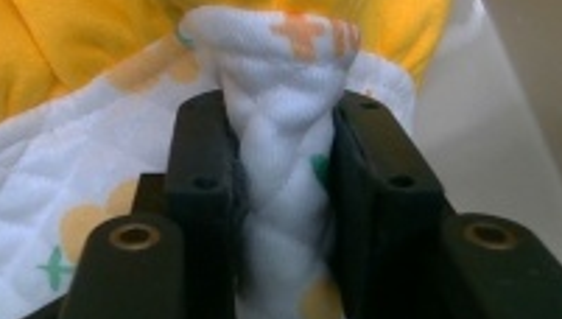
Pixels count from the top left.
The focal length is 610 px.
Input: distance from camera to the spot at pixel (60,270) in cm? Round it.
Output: 9 cm
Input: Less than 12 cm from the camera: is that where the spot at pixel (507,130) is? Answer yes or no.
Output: No
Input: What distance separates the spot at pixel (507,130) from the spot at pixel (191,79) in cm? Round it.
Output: 11 cm
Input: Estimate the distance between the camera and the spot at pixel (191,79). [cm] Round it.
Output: 10 cm
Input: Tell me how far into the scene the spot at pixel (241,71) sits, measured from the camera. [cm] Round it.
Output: 8 cm
